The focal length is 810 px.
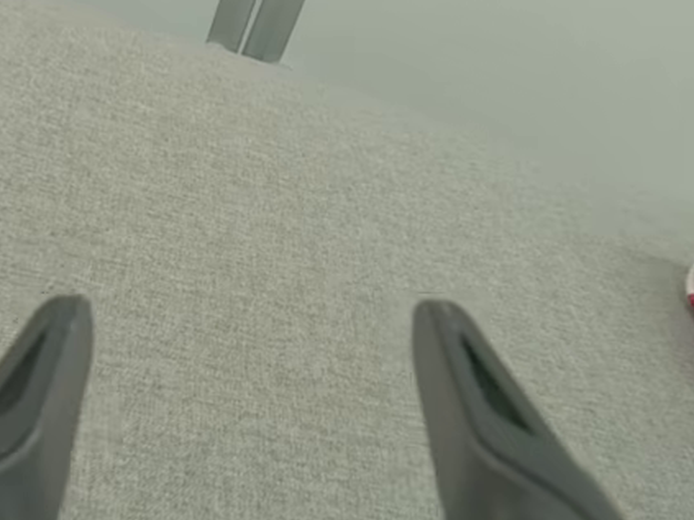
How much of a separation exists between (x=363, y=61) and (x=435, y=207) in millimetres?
475

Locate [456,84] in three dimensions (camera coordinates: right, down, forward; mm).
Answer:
(107, -175, 826)

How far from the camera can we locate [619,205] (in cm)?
45.9

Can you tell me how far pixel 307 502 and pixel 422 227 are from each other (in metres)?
0.157

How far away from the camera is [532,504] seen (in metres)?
0.078

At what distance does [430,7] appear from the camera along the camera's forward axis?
77.4 cm

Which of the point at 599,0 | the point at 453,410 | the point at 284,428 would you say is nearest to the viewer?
the point at 453,410

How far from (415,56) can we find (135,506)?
67.9cm

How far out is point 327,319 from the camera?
0.262 m

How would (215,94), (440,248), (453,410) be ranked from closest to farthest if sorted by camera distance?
(453,410)
(440,248)
(215,94)

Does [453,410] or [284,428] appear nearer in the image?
[453,410]

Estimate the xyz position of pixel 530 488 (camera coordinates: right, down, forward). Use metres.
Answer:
(0.017, 0.022, 0.079)

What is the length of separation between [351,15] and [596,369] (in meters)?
0.541

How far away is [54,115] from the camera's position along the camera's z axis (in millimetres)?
288

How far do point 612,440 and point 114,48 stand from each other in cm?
26.7

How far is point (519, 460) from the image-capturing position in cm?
8.1

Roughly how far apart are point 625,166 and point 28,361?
905mm

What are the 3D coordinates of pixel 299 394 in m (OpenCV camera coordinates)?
(-0.014, 0.039, 0.230)

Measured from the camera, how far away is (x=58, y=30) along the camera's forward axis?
35.9cm

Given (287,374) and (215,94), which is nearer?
(287,374)

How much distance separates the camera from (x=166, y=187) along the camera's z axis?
0.923 feet

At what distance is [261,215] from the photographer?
0.960 feet

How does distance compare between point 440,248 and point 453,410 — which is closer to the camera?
point 453,410
